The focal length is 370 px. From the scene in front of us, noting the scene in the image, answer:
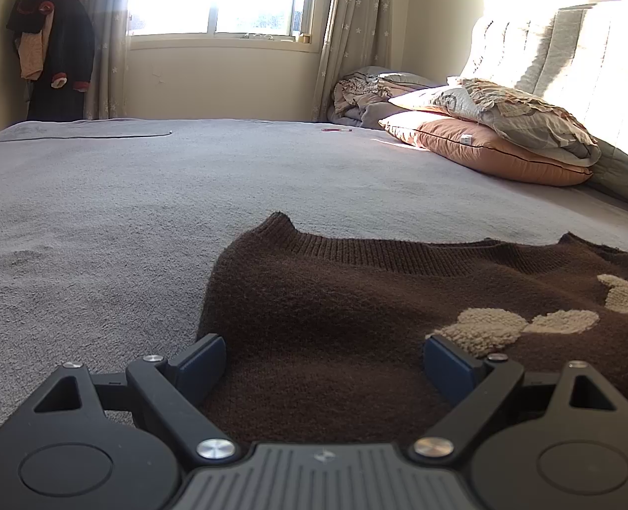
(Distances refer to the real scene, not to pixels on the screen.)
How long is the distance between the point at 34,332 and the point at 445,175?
0.738 metres

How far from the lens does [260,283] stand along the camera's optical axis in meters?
0.180

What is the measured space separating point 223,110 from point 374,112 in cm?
111.3

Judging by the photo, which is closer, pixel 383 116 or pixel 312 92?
pixel 383 116

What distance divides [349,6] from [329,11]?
0.144m

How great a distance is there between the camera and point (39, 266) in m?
0.245

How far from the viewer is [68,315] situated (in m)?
0.198

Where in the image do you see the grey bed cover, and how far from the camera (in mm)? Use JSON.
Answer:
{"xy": [106, 212], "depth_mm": 362}

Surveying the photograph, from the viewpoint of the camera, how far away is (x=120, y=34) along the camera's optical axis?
181.1 centimetres

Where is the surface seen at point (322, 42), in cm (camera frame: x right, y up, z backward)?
(4.9, 141.7, -218.6)

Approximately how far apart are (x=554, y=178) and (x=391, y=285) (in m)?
0.815

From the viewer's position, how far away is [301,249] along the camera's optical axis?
0.232m

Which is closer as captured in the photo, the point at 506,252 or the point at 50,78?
the point at 506,252

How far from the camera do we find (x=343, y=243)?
0.263 metres

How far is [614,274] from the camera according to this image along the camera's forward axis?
254 mm

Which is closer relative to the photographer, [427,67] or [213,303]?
[213,303]

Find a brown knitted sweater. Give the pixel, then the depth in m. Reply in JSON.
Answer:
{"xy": [356, 311], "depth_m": 0.174}

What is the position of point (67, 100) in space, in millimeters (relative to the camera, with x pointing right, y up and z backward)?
(-1509, 934, -1737)

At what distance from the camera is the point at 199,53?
2.111 metres
